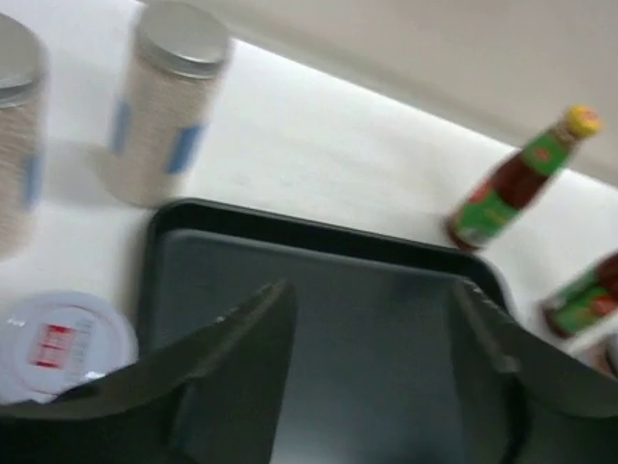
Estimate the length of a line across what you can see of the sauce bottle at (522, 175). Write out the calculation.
Actual size ≈ 4.3 cm
Edges: (507, 160), (538, 192)
Apparent size = sqrt((538 - 507)^2 + (192 - 160)^2) = 45 px
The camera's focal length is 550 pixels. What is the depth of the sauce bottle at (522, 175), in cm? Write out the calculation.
Distance from the camera = focal length * actual size / apparent size = 550 * 4.3 / 45 = 52.6 cm
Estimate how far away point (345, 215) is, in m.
0.534
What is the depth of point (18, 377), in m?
0.234
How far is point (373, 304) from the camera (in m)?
0.487
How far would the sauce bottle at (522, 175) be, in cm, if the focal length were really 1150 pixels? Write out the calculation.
Distance from the camera = focal length * actual size / apparent size = 1150 * 4.3 / 45 = 109.9 cm
